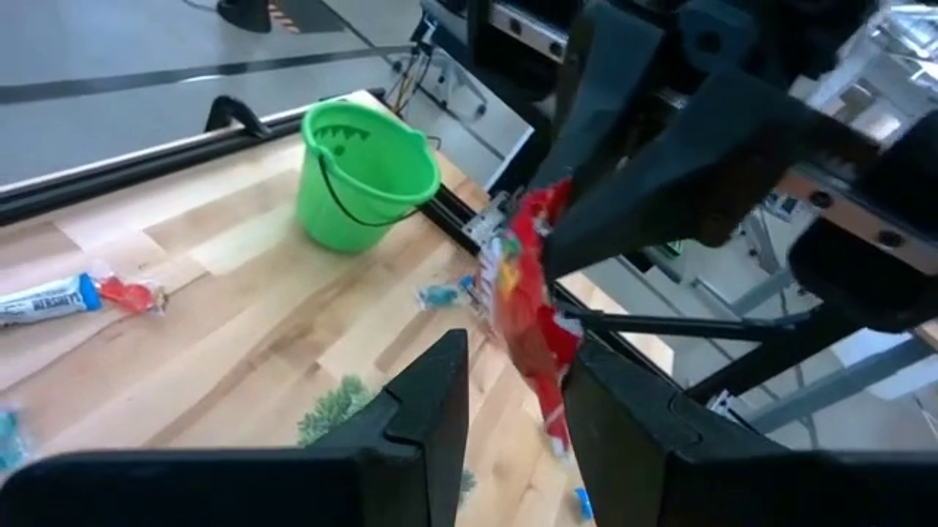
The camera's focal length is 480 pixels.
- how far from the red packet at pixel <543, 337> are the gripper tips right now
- Roughly 0.3 in.
